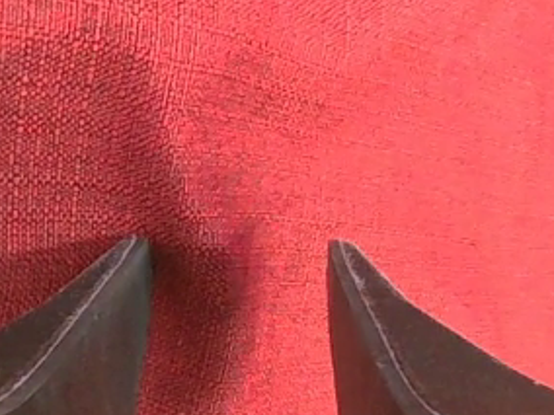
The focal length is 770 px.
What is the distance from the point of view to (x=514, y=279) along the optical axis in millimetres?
212

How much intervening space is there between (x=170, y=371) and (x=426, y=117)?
8.3cm

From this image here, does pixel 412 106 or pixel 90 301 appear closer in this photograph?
pixel 90 301

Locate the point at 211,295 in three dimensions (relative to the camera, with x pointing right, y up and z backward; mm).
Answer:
(-13, -17, -154)

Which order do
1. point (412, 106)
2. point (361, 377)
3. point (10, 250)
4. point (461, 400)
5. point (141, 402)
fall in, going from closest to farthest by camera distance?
point (461, 400) < point (361, 377) < point (10, 250) < point (141, 402) < point (412, 106)

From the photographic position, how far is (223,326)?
0.517 feet

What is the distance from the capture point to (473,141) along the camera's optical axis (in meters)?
0.19

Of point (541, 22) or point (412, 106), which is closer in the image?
point (412, 106)

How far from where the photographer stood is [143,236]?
14.4cm

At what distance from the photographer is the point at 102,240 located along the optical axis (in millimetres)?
137

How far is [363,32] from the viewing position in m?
0.16

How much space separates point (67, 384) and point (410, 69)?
4.49 inches

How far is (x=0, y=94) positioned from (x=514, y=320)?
15.3 cm

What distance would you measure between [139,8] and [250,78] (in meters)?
0.03

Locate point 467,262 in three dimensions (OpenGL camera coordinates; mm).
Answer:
(49, -14, -199)

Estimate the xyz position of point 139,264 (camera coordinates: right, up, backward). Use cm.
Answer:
(-2.5, -1.0, -13.8)

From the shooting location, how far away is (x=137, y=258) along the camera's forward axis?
136 millimetres

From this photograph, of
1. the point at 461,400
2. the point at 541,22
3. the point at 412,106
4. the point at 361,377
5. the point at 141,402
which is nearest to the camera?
the point at 461,400

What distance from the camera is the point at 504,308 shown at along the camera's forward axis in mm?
212

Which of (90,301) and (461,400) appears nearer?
(461,400)

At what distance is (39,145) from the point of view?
12.8 centimetres

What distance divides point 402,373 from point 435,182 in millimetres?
109
